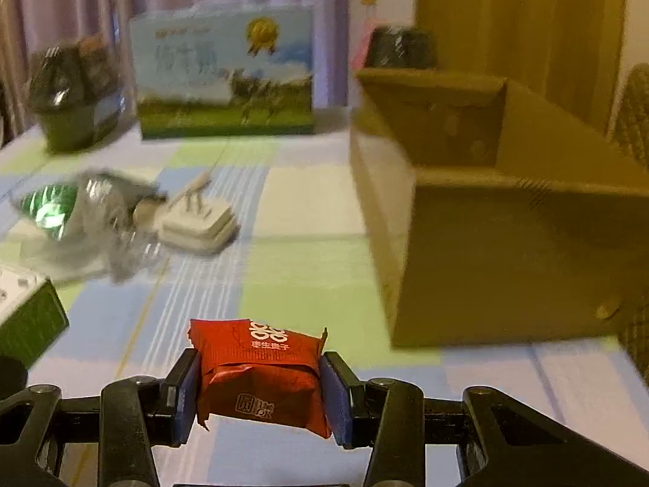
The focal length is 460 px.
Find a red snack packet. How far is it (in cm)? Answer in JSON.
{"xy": [260, 373], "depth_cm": 12.6}
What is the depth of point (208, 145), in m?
0.66
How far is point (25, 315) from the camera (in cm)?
17.6
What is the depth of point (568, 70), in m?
0.71
